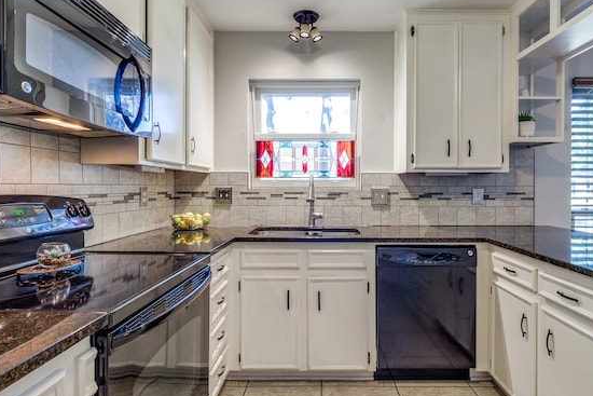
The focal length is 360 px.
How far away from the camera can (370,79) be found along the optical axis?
2.71 metres

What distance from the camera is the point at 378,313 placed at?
7.00 feet

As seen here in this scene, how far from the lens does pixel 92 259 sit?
1520mm

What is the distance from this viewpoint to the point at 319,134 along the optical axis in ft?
9.37

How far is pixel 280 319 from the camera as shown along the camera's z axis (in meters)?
2.18

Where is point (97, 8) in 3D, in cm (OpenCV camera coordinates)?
(-65, -63, 124)

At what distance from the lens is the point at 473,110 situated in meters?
2.36

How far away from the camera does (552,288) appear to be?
57.6 inches

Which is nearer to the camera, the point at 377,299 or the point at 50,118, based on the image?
the point at 50,118

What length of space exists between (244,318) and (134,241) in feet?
2.52

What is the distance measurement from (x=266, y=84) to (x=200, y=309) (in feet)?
6.10

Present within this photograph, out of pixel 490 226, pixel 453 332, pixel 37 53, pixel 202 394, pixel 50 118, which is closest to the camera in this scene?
pixel 37 53

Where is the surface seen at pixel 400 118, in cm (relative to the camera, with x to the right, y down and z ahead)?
(74, -57, 255)

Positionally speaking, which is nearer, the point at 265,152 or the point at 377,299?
the point at 377,299

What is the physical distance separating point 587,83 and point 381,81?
1.51 m

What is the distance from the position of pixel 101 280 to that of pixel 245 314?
1134mm

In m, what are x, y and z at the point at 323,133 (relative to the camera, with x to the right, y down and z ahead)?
(0.22, -0.51, 2.86)

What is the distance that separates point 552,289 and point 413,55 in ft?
5.34

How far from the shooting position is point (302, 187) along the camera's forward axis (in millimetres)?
2765

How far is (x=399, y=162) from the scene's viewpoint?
2.59 metres

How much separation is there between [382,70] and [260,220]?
1449 mm

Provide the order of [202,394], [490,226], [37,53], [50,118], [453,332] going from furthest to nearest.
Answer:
[490,226] → [453,332] → [202,394] → [50,118] → [37,53]

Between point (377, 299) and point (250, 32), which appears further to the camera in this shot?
point (250, 32)
